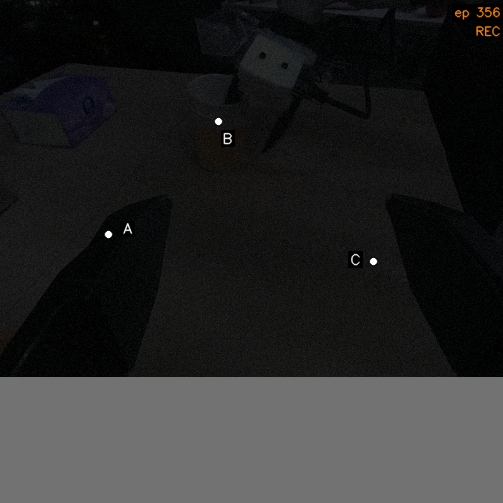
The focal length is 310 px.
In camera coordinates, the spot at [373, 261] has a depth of 27.9 centimetres.
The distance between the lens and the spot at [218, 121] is 32.8 centimetres.
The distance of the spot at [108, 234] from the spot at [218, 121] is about 27.1 centimetres.
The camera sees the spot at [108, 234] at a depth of 7.0 centimetres.
